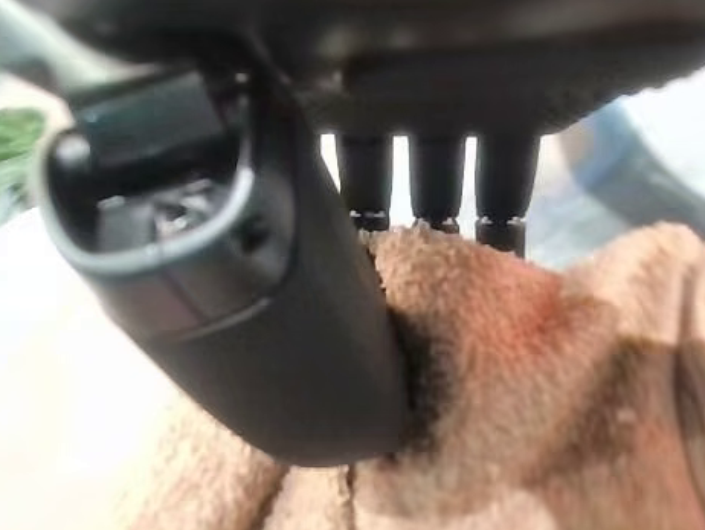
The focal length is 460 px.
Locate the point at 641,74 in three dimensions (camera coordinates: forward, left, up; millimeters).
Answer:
(55, -37, 24)

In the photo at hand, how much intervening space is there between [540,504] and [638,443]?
20 millimetres

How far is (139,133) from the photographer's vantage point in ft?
0.17

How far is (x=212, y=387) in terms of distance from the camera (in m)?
0.06

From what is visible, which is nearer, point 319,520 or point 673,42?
point 673,42

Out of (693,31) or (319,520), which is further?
(319,520)

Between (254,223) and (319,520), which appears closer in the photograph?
(254,223)

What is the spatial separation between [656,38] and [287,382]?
63 millimetres

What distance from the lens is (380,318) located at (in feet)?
0.24

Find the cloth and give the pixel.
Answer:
(582,446)

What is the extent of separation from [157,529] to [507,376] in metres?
0.06

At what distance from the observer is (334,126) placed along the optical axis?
7.2 centimetres

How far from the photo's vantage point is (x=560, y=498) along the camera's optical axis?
0.246 ft

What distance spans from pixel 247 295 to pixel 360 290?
18 millimetres

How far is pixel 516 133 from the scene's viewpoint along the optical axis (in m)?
0.07

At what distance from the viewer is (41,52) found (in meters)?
0.06

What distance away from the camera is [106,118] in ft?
0.17

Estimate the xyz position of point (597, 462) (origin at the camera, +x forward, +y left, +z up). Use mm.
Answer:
(76, -42, -33)
